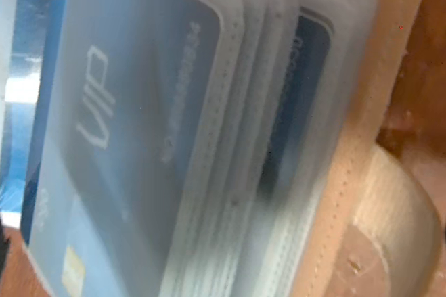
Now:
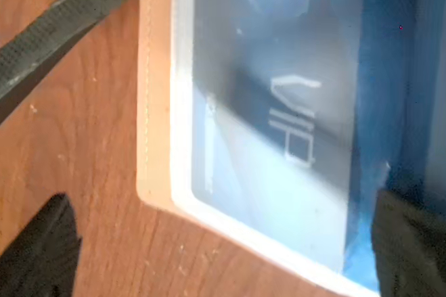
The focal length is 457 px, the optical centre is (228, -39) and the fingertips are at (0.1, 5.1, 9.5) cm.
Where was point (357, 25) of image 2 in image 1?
[11, 21]
